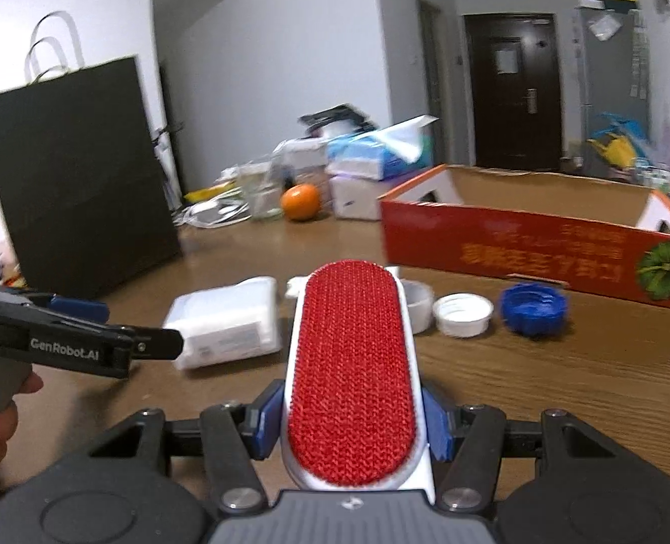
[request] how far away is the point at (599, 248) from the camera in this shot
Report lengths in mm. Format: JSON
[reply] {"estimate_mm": 262}
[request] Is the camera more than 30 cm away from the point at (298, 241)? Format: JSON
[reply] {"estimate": true}
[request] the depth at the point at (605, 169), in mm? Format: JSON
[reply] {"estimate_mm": 2155}
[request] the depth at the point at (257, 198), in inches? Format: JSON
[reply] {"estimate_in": 24.3}
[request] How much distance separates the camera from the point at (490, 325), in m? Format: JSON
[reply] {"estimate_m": 0.270}
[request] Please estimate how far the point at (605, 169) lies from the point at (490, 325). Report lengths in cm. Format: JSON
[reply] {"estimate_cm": 276.0}
